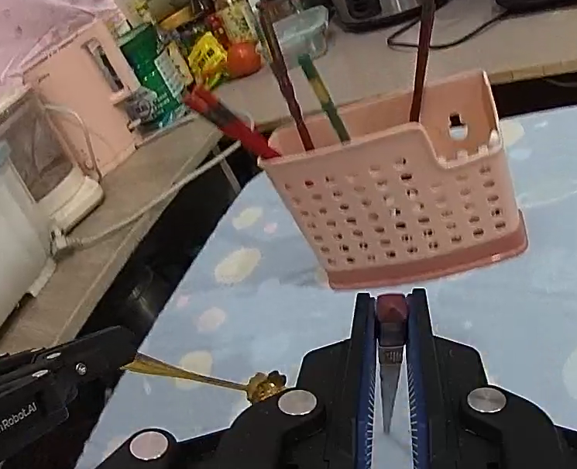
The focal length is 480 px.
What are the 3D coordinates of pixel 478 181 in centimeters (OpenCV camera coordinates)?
(14.0, -3.8, 33.4)

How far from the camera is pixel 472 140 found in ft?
1.221

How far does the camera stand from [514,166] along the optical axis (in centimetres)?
45.2

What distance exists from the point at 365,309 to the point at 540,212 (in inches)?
13.60

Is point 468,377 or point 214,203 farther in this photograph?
point 214,203

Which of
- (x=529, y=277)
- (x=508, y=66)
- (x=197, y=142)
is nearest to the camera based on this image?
(x=529, y=277)

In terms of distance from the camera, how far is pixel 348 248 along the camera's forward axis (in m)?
0.414

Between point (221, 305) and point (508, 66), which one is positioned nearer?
point (221, 305)

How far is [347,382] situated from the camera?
0.090m

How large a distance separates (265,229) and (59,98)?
18.01 inches

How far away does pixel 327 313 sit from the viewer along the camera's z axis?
430mm

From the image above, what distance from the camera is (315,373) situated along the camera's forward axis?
95 mm

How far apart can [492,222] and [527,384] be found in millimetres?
136

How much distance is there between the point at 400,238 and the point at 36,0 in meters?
0.914

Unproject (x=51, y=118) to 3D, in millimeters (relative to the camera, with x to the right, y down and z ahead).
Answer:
(-415, -182, 737)

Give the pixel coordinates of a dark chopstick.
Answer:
[389,367]

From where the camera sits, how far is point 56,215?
701mm

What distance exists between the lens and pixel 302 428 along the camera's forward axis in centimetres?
7.7
